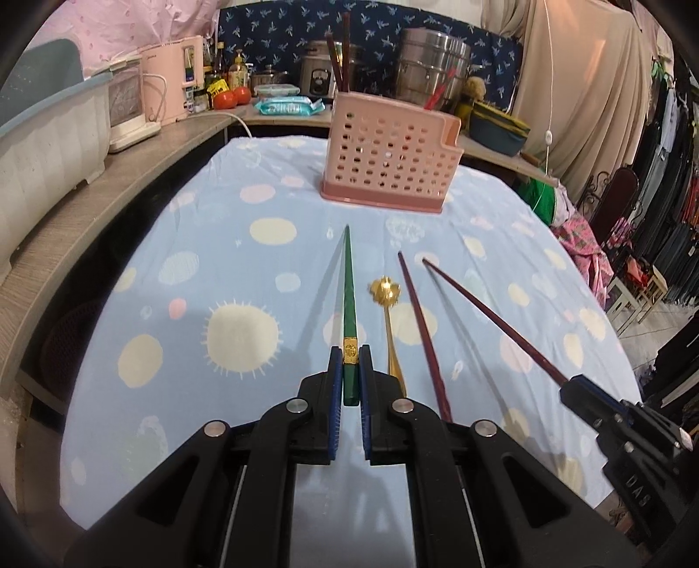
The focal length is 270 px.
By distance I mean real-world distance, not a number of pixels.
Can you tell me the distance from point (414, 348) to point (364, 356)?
120 mm

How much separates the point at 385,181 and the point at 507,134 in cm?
70.6

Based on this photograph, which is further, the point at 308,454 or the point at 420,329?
the point at 420,329

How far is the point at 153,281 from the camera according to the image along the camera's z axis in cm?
21.6

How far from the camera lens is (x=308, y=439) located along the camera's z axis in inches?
2.57

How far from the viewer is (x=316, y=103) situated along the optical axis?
2.215ft

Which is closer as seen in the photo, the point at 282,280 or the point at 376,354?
the point at 376,354

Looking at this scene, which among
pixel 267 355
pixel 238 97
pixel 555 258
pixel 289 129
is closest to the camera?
pixel 267 355

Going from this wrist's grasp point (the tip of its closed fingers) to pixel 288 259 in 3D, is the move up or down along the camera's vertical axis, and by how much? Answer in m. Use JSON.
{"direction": "up", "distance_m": 0.059}

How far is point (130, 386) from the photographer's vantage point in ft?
0.477

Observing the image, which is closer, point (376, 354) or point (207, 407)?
point (207, 407)

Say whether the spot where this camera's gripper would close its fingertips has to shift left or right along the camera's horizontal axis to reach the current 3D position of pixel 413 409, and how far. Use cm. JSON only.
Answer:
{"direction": "right", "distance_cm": 2.0}

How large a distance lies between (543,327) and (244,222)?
374mm

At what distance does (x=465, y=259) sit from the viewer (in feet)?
1.023

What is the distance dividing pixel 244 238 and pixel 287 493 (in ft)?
0.883

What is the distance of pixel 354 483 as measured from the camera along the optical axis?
0.137m

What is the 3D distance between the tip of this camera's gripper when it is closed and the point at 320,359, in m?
0.074

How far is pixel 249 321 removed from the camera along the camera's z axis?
208 mm

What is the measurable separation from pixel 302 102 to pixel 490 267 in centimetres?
68.6

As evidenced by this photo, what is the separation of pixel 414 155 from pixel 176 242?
1.019 ft

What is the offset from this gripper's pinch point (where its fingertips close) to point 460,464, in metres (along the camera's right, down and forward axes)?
(0.033, 0.019, -0.068)

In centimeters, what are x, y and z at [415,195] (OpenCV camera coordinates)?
(9.3, -12.6, 36.2)

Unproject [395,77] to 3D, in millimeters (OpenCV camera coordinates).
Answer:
(165, -751, 758)

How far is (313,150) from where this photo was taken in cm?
48.7

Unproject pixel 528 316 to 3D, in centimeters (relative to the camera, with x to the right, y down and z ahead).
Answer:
(20.7, 3.9, 26.2)

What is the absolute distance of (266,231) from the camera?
11.35 inches

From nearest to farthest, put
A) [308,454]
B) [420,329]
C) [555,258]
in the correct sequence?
[308,454], [420,329], [555,258]
